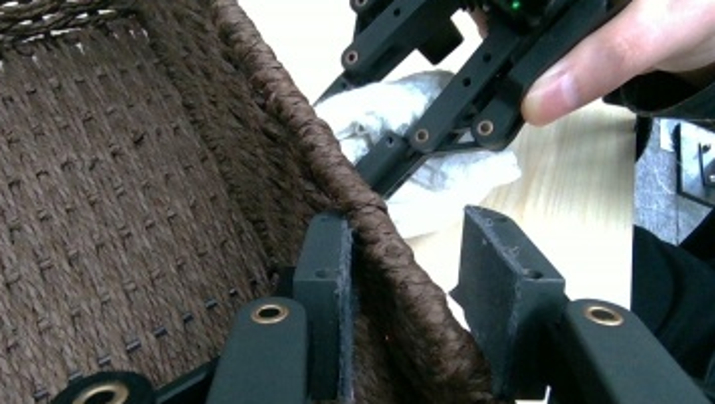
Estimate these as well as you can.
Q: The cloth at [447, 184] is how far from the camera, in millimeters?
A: 187 mm.
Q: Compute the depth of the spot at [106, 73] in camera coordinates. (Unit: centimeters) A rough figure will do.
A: 25 cm.
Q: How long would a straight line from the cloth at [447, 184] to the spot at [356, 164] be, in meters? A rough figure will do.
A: 0.04 m.
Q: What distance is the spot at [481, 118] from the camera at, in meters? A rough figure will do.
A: 0.14 m.
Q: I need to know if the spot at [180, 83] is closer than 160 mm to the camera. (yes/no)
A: No.
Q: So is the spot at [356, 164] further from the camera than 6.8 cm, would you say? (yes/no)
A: Yes.
